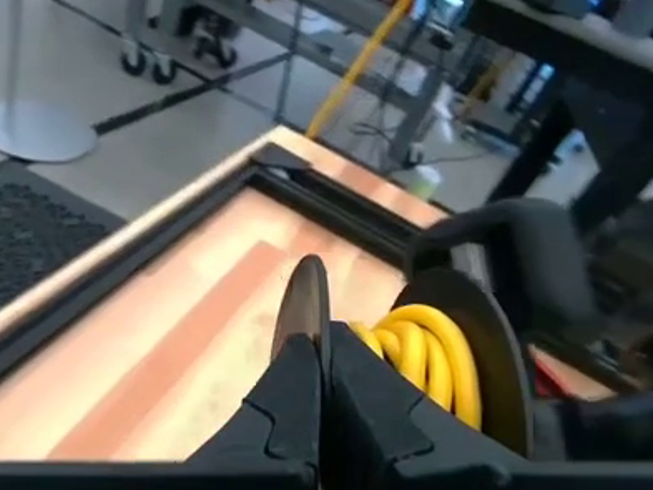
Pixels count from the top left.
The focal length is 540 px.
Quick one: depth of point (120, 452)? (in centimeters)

29.8 cm

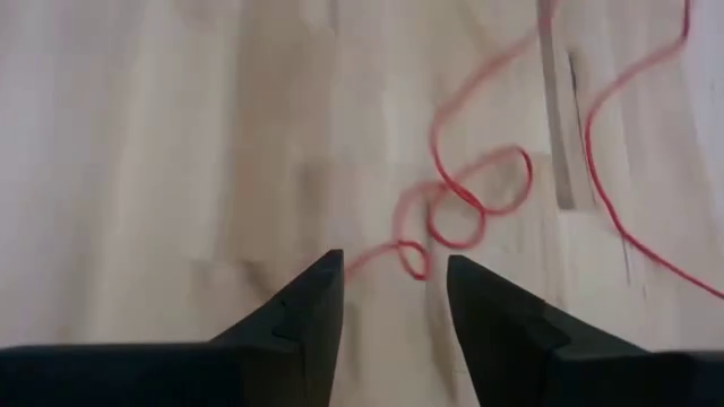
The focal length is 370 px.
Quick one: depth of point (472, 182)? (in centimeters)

18.7 cm

